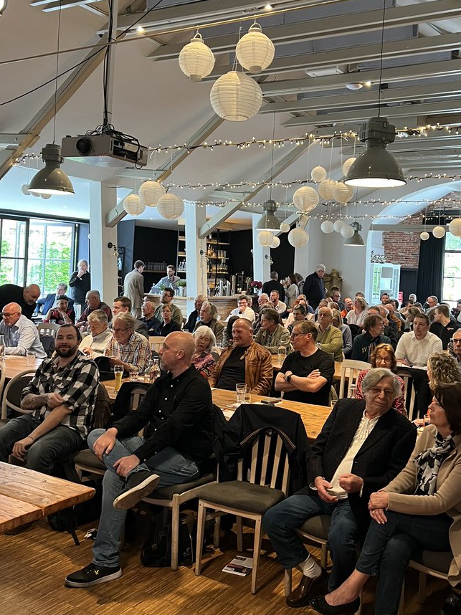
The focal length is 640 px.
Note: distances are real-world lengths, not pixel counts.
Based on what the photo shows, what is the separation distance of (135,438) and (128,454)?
16 centimetres

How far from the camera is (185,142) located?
440 inches

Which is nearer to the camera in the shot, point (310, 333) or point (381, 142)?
point (381, 142)

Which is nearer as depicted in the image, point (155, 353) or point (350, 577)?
point (350, 577)

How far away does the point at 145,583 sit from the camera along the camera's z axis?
359 centimetres

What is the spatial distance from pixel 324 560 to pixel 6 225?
43.0 feet

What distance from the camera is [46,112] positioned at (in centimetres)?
853

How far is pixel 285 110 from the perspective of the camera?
1062cm

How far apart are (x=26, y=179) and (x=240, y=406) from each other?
9.77 m

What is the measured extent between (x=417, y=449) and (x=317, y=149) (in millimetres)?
11550

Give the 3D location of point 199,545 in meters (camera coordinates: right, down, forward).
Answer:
(-0.17, 1.34, 3.72)

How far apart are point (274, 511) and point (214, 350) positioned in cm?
306

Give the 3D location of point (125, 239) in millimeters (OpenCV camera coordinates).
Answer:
(-2759, -1790, 16823)

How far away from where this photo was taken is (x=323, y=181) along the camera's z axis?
8461 mm

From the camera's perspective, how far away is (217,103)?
4.21 m

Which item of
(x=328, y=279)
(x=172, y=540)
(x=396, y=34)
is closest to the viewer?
(x=172, y=540)

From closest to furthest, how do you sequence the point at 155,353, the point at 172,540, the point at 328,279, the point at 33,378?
the point at 172,540
the point at 33,378
the point at 155,353
the point at 328,279

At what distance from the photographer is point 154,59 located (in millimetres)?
8482

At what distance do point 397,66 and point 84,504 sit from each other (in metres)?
6.85

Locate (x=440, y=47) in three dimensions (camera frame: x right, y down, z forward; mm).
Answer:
(2363, -2923, 6899)

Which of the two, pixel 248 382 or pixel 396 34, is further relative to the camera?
pixel 396 34

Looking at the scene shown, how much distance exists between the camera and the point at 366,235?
59.0 ft

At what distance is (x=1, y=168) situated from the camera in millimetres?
8898
